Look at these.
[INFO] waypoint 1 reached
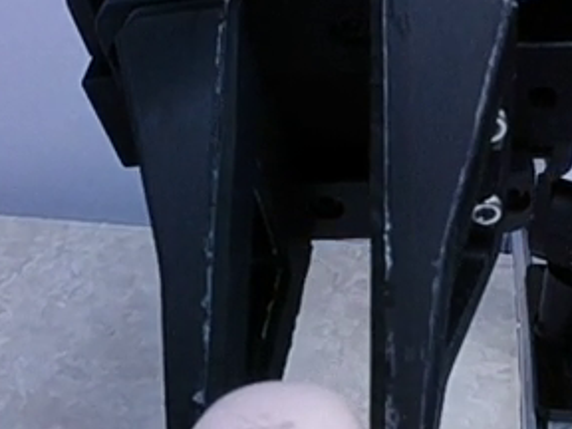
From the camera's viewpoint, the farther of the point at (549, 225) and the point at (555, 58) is the point at (549, 225).
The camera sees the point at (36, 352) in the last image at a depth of fifty-six centimetres.
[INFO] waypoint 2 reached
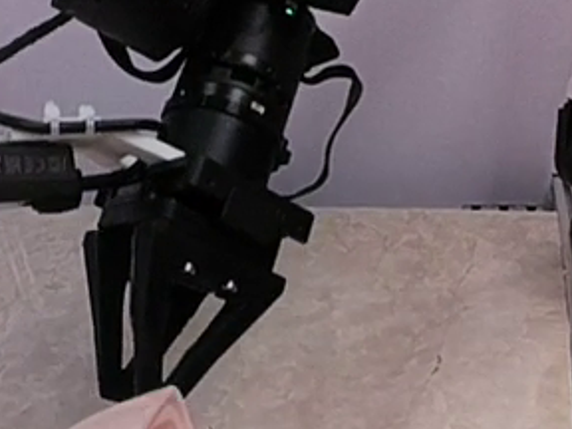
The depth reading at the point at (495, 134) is seventy-three centimetres.
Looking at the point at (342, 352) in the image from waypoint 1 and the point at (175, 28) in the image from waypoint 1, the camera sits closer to the point at (175, 28) in the image from waypoint 1.
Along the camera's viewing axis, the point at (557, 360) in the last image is forty-six centimetres out.
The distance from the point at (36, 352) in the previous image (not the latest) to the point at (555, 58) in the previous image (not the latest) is fifty-three centimetres.
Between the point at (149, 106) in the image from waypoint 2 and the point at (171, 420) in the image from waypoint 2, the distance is seventy-seven centimetres.
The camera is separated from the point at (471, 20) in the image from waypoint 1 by ten centimetres.
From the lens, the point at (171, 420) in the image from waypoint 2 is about nine centimetres away.
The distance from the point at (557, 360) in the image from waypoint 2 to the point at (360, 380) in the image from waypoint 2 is fourteen centimetres.
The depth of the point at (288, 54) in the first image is twelve centimetres.
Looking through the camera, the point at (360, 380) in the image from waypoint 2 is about forty-eight centimetres away.
